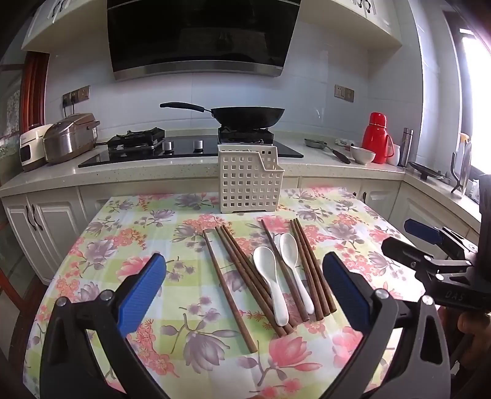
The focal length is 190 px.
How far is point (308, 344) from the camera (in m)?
0.173
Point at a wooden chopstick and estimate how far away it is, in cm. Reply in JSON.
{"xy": [244, 331], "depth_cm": 18.9}
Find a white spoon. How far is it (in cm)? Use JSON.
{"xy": [263, 257], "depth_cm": 30.0}
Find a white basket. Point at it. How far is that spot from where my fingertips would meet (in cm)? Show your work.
Where the fingertips would meet: pixel (244, 251), depth ~ 13.1 cm
White basket: pixel (251, 175), depth ~ 41.0 cm
Forward = object depth - fingertip depth = 41.0 - 13.1 = 27.9 cm
Right of the fingertips ~ 1.5 cm
Down from the fingertips ~ -9.3 cm
Straight-line distance = sqrt(forward**2 + right**2 + down**2) = sqrt(27.9**2 + 1.5**2 + (-9.3)**2) = 29.4 cm
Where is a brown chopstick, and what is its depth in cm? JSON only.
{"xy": [292, 287], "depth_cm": 25.5}
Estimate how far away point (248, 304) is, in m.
0.231
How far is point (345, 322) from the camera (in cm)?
19.5
